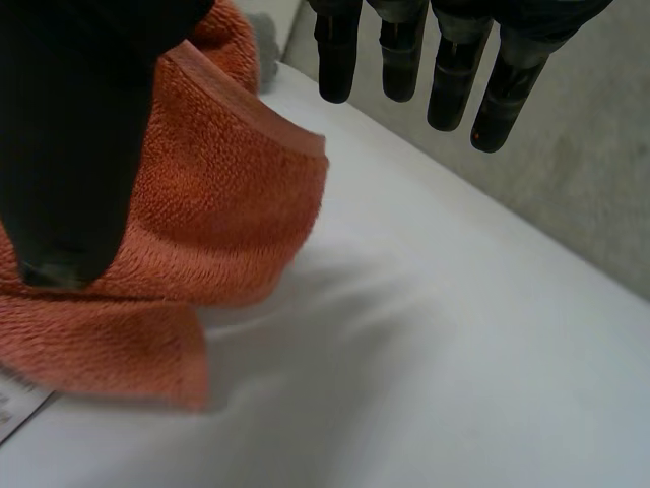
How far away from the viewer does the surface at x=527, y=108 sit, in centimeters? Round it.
57
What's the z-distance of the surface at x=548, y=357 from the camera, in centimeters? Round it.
28
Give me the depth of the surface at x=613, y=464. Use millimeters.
218
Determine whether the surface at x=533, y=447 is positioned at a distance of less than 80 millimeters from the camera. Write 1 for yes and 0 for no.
0
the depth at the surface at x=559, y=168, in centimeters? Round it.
56
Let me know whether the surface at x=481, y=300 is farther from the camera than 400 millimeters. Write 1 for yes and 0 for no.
0
